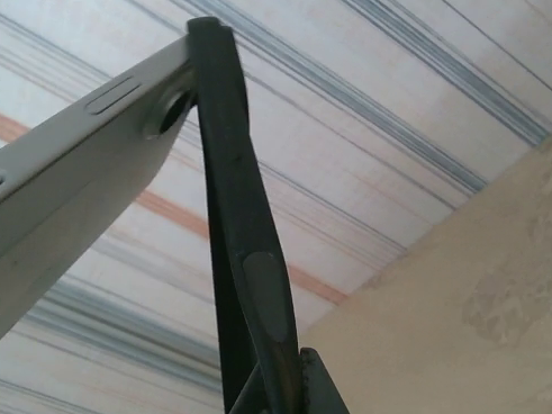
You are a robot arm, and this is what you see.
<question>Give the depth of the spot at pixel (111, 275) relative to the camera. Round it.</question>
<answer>The spot at pixel (111, 275) sits about 71 centimeters away.</answer>
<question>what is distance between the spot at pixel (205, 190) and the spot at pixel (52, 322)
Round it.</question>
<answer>Roughly 38 centimeters.</answer>
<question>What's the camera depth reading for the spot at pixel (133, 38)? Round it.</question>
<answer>Roughly 46 centimeters.</answer>
